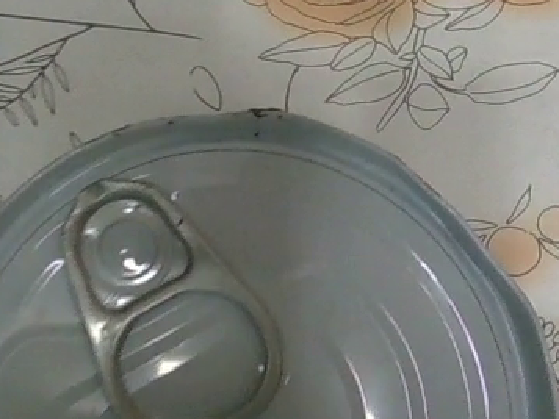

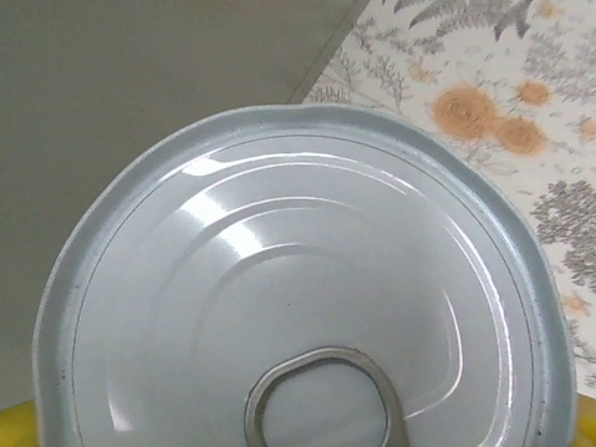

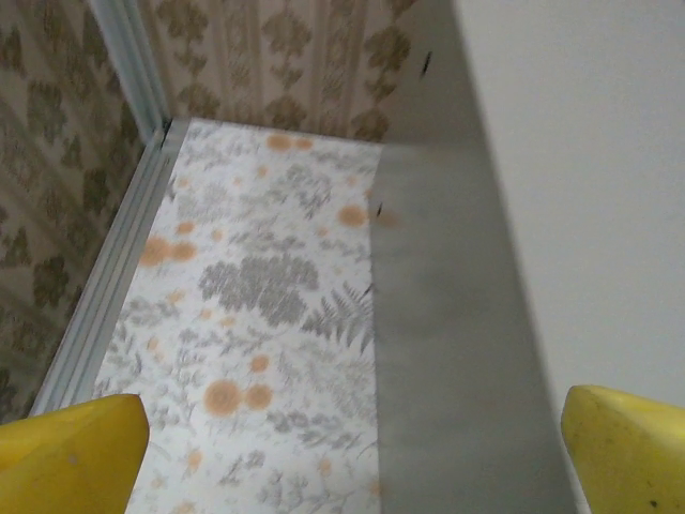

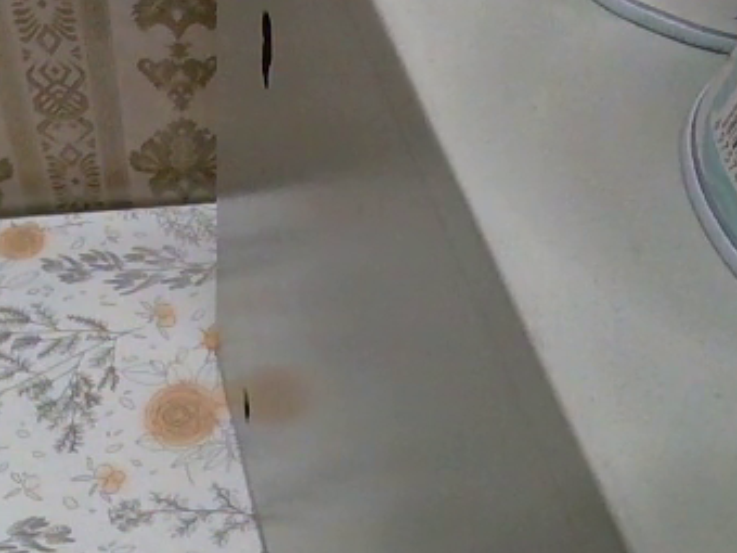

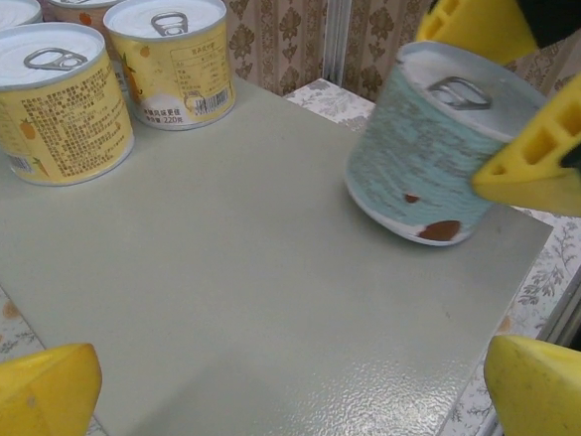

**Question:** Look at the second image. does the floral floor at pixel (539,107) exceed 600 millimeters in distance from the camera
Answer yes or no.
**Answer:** No

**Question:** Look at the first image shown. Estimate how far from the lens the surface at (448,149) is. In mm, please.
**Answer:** Roughly 135 millimeters

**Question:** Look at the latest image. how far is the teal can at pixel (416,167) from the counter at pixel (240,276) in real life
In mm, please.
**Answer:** Roughly 90 millimeters

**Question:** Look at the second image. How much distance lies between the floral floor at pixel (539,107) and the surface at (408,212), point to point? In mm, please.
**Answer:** Roughly 326 millimeters

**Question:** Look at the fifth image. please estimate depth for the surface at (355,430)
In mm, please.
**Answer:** Roughly 134 millimeters

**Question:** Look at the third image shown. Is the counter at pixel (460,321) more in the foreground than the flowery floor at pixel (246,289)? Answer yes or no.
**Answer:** Yes

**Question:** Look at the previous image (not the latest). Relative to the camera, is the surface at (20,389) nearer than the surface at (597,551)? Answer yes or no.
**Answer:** No

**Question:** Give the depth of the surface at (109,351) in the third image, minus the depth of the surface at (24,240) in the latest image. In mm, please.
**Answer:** 295 millimeters

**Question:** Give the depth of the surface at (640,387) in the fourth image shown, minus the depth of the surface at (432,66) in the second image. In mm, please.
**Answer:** -253 millimeters

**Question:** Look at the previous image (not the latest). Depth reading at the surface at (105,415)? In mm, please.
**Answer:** Roughly 470 millimeters

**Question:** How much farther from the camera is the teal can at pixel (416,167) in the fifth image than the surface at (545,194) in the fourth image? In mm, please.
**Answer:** 29 millimeters

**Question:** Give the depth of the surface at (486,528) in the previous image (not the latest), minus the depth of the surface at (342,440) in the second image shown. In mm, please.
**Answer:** 70 millimeters

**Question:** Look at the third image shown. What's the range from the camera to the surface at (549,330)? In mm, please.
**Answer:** Roughly 175 millimeters

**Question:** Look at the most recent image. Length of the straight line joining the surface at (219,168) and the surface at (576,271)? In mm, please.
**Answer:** Roughly 637 millimeters

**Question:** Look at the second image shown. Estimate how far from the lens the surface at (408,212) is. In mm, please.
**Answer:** Roughly 79 millimeters

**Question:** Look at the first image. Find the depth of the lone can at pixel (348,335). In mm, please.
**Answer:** Roughly 76 millimeters

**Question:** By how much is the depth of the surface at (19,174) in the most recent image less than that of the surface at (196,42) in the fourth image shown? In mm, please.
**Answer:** 273 millimeters

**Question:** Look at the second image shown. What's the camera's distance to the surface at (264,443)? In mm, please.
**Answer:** Roughly 65 millimeters

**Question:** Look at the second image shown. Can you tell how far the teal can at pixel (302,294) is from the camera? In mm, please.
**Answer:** Roughly 74 millimeters

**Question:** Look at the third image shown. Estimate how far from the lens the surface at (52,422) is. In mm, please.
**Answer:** Roughly 76 millimeters

